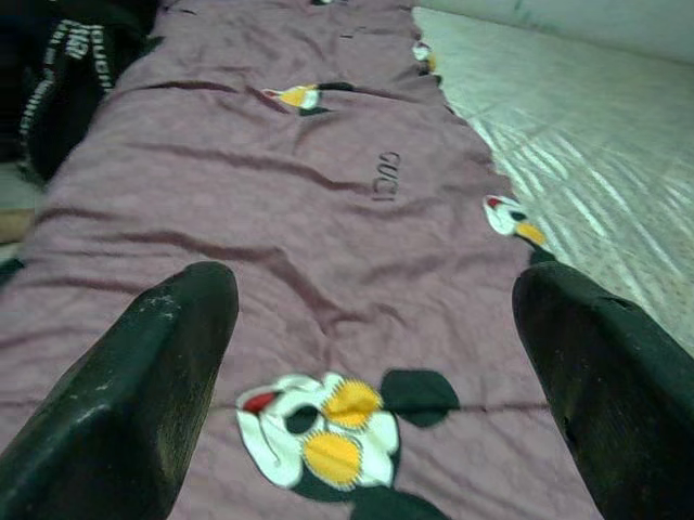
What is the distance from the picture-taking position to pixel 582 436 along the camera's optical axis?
75 millimetres

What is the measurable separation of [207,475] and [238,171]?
0.968ft

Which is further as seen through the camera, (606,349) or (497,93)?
(497,93)

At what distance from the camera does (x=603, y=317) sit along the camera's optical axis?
7.2 centimetres

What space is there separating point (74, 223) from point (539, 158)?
1.977 feet

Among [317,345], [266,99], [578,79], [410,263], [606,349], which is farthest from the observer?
[578,79]

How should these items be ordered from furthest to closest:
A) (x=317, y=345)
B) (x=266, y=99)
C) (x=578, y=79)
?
1. (x=578, y=79)
2. (x=266, y=99)
3. (x=317, y=345)

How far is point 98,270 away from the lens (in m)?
0.329

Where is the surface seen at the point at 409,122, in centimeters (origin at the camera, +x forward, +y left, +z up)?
(58.0, -7.6, 18.0)

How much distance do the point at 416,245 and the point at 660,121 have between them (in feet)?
2.667

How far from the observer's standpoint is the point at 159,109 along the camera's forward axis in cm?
51.3

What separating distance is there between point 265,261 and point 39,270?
165 mm

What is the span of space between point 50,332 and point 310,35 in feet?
2.133

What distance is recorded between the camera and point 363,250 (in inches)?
15.24

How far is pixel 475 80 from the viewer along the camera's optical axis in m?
0.858

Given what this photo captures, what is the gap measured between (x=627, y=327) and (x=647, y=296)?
1.598 feet

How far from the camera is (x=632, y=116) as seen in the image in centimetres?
89.6

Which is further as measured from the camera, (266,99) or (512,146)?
(512,146)

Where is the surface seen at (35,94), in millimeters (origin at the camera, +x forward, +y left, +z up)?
(843, 600, 316)

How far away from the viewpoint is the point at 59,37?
2.733 ft

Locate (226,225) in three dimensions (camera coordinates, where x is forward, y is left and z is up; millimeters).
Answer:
(377, 106, 29)

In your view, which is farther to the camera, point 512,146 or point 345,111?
point 512,146

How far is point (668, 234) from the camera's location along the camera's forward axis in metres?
0.577
